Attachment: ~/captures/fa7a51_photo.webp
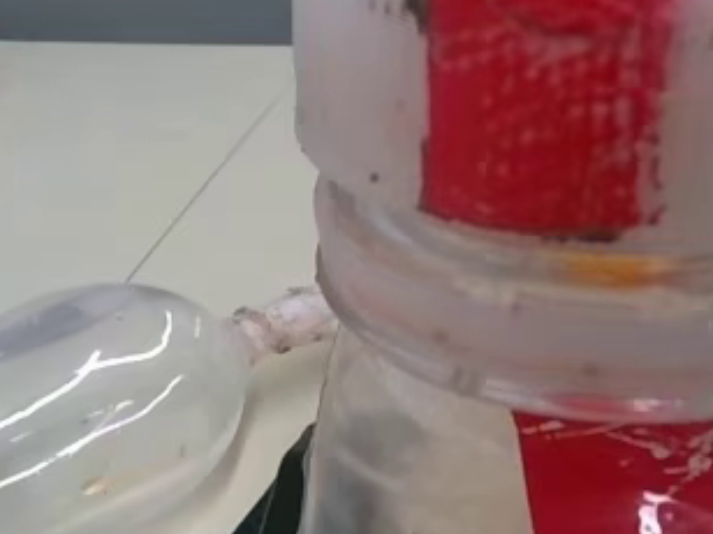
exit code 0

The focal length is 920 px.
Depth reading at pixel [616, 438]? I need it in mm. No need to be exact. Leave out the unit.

56

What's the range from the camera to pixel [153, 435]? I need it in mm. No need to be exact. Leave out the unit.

249

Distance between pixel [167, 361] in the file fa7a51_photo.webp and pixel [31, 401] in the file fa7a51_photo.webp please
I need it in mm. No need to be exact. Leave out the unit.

35

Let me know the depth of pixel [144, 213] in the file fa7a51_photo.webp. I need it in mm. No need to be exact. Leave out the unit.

440

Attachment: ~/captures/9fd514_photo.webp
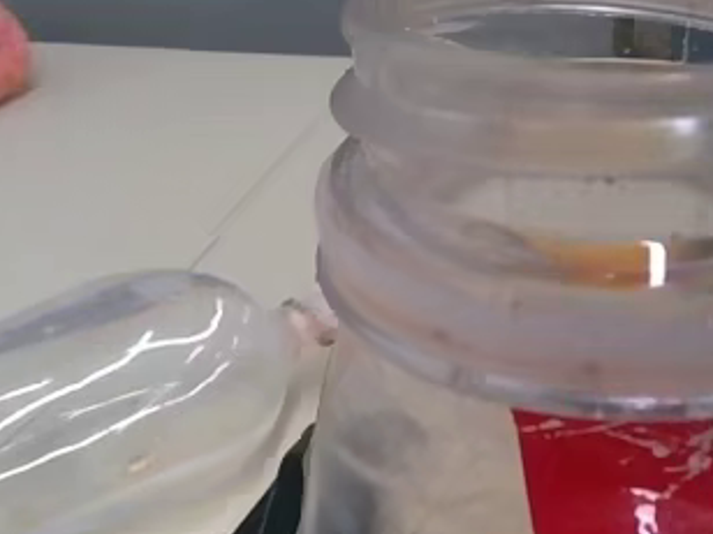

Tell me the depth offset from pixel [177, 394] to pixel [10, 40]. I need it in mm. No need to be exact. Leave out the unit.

377

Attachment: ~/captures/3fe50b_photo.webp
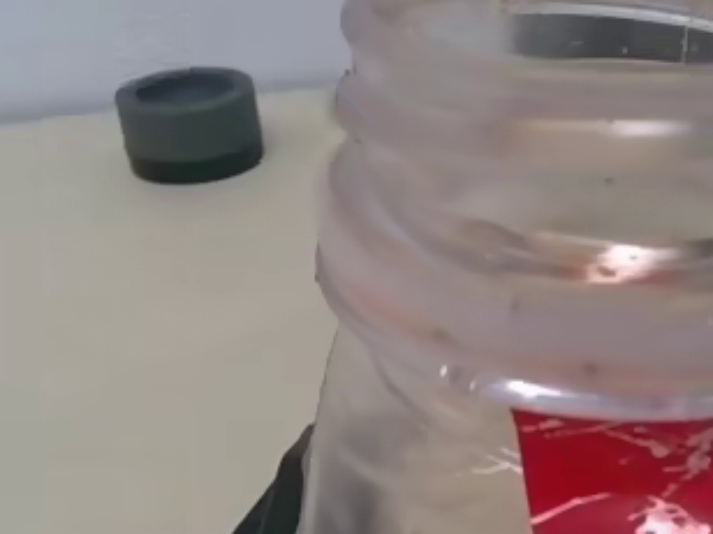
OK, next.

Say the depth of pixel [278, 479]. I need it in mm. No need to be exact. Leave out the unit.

77

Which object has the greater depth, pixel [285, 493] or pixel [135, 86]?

pixel [135, 86]

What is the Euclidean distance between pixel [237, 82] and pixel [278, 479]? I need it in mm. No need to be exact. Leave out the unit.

393

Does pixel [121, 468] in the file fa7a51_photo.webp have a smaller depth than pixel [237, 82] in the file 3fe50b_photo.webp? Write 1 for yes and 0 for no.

1

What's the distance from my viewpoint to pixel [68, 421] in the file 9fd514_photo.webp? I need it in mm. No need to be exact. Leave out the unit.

247

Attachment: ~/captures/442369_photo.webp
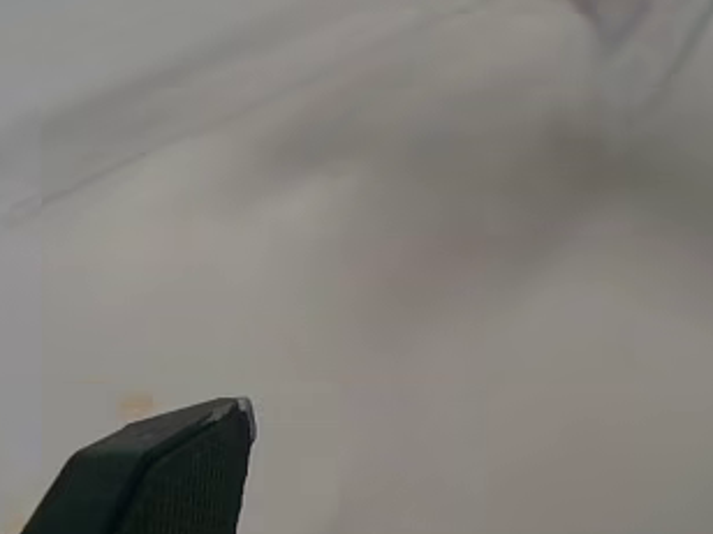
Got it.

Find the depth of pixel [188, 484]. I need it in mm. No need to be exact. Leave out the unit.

84

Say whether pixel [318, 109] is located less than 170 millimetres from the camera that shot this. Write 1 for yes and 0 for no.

0

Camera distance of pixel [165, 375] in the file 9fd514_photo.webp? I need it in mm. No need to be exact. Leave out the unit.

255

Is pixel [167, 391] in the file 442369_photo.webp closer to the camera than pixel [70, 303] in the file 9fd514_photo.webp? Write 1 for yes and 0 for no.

1

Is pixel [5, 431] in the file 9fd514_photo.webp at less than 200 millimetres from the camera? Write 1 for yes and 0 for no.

0

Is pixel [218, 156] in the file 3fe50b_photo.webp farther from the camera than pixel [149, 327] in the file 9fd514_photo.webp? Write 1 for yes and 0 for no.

1

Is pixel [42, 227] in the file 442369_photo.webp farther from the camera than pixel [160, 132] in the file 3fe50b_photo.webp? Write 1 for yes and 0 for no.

0

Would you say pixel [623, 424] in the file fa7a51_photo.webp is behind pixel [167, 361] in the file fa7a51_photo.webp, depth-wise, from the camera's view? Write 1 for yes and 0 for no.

0

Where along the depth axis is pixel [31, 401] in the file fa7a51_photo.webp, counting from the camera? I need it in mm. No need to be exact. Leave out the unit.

240

